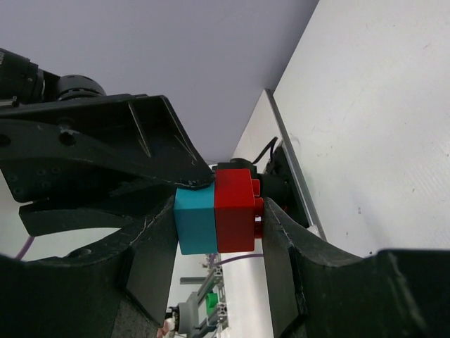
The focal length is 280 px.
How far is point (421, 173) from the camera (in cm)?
29.8
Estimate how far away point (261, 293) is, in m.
0.632
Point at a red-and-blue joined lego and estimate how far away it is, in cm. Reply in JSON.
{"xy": [222, 225], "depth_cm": 13.1}
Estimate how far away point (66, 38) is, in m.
0.574
